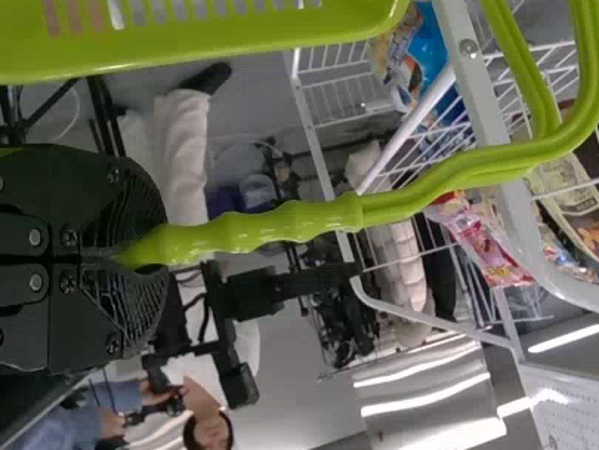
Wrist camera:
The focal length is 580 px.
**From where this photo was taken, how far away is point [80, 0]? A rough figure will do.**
I'd say 0.30 meters.

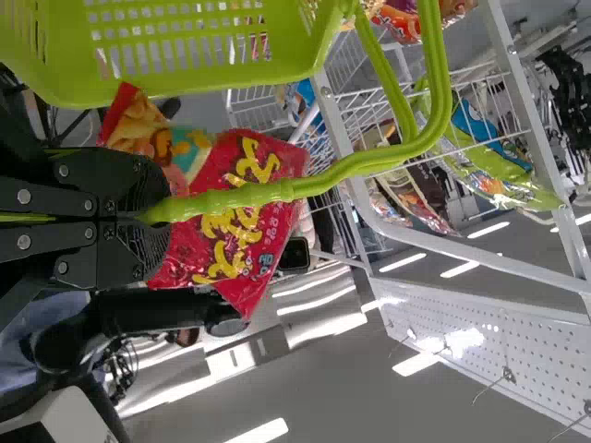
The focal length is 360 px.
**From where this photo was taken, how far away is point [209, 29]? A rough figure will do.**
I'd say 0.31 meters.

